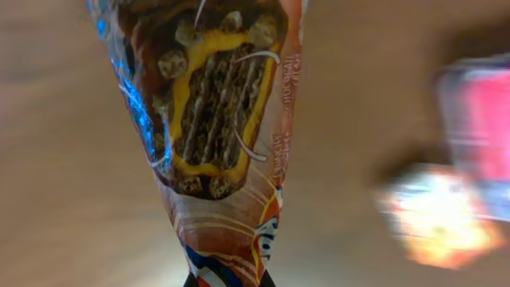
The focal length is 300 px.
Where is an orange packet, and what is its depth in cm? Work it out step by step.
Location: (427, 217)
Opposite edges: (399, 241), (473, 196)
Size in the image = √((473 - 399)² + (241 - 196)²) = 87 px
Actual size ≈ 6.8 cm
Depth = focal length × actual size / size in the image = 300 × 6.8 / 87 = 23.4 cm
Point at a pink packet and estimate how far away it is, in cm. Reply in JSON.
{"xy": [482, 129], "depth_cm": 22.4}
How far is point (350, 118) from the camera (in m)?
0.259
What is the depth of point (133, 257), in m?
0.272
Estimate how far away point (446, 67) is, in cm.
25.4
